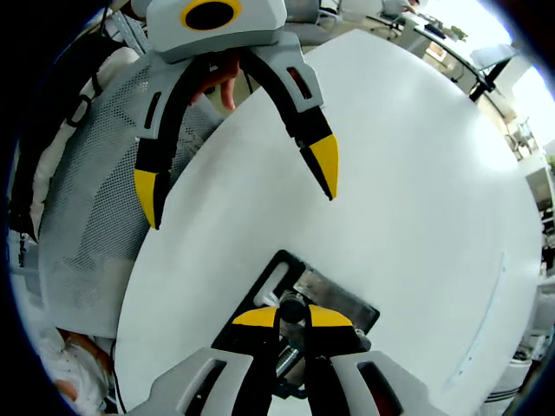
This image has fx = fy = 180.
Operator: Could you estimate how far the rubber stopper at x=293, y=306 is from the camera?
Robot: 119 millimeters
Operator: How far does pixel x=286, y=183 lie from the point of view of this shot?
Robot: 207 millimeters
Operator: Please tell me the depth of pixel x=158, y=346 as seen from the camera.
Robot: 170 millimeters
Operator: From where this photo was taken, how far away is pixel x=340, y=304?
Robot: 142 millimeters
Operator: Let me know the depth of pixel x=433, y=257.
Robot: 186 millimeters
